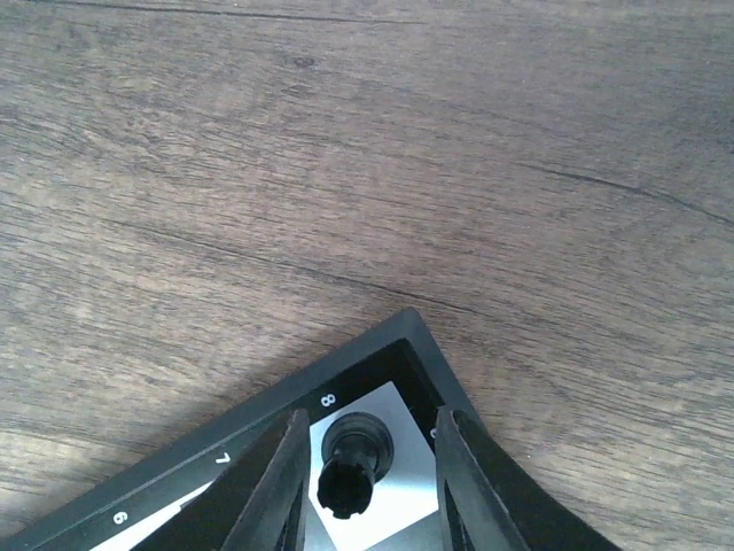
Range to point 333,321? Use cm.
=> approx. 13.1cm
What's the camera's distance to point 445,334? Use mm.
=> approx. 128mm
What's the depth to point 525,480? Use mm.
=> approx. 63mm
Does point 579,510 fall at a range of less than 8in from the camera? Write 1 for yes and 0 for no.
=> 1
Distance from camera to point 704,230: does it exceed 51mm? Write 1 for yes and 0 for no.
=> 1
